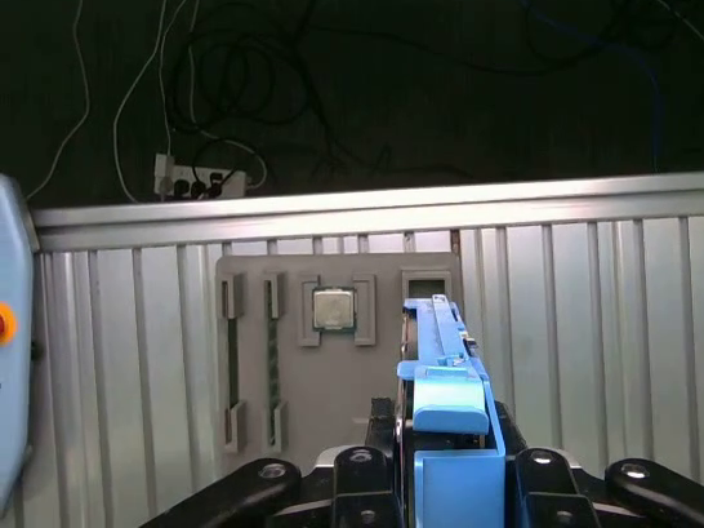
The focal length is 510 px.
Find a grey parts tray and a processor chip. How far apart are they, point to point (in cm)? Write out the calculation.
Grey parts tray: at (334, 360), depth ≈ 43.6 cm
Processor chip: at (332, 313), depth ≈ 42.5 cm
Offset across the image ≈ 4.3 cm
Depth offset = 43.6 - 42.5 = 1.1 cm
Total distance = √(offset across the image² + depth offset²) = √(4.3² + 1.1²) = 4.4 cm
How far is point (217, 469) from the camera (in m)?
0.44
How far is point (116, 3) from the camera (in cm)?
130.4
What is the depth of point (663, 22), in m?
1.28
